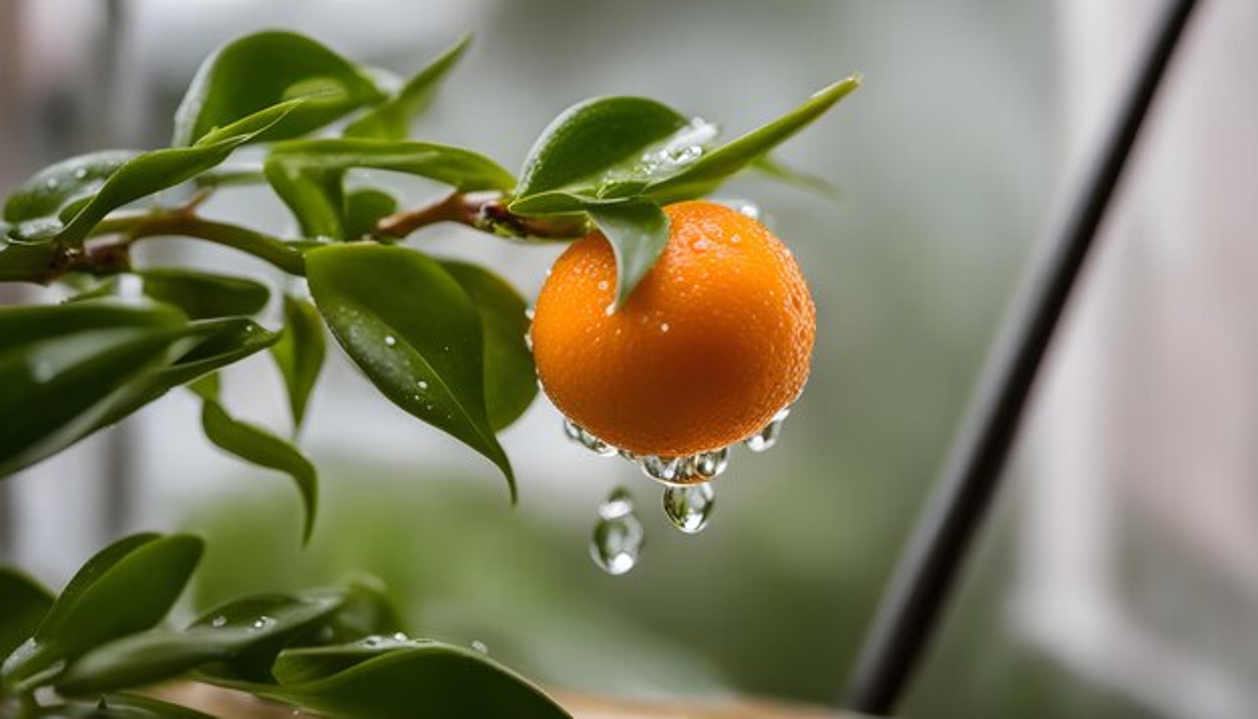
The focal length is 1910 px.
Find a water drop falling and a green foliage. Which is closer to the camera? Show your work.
Water drop falling: pixel (617, 535), depth ≈ 33.4 cm
Green foliage: pixel (410, 336), depth ≈ 26.5 cm
Depths: 26.5 < 33.4
Closer: green foliage
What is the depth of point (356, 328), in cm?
26.3
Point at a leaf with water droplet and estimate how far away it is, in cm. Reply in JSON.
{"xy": [203, 645], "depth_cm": 24.2}
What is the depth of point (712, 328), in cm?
25.1
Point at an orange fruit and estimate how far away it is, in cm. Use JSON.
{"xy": [678, 336], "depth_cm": 25.0}
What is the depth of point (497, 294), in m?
0.30
